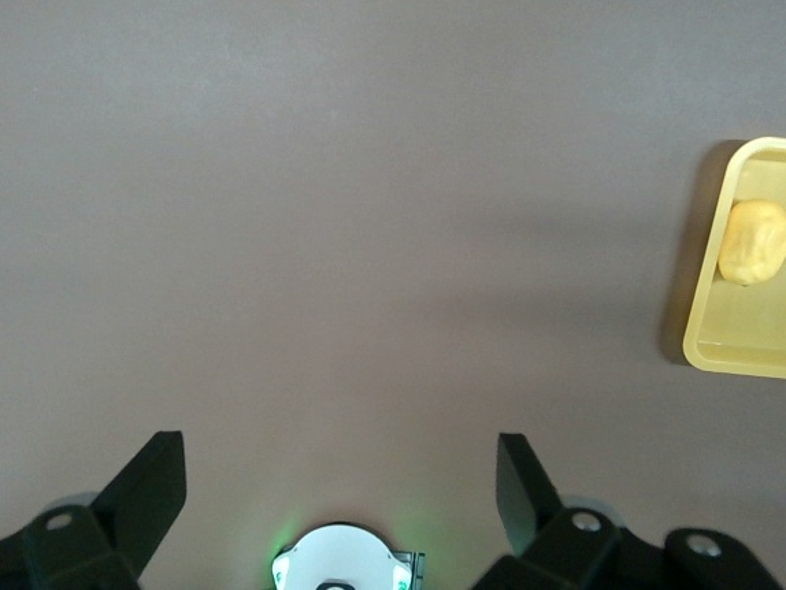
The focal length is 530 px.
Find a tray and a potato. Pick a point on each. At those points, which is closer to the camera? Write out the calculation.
Tray: at (755, 341), depth ≈ 61.4 cm
Potato: at (755, 241), depth ≈ 54.9 cm
Comparison: 54.9 < 61.4
Answer: potato
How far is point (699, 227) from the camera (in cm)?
58.7
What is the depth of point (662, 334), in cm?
61.6
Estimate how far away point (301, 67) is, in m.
0.566
